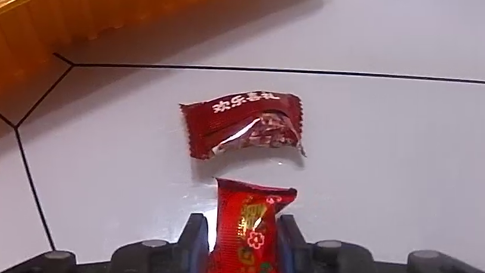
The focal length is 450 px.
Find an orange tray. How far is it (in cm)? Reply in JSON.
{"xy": [148, 0], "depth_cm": 22.1}
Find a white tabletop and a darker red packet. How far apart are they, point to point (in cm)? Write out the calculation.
White tabletop: pixel (405, 24), depth ~ 24.6 cm
Darker red packet: pixel (242, 125), depth ~ 18.9 cm
Gap across the image ~ 11.1 cm
Depth gap = 24.6 - 18.9 = 5.7 cm
Distance = sqrt(gap across the image**2 + depth gap**2) = sqrt(11.1**2 + 5.7**2) = 12.5 cm
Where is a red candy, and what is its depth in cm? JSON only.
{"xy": [249, 241], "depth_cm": 14.9}
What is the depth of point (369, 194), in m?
0.190
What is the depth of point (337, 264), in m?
0.092
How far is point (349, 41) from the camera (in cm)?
23.6
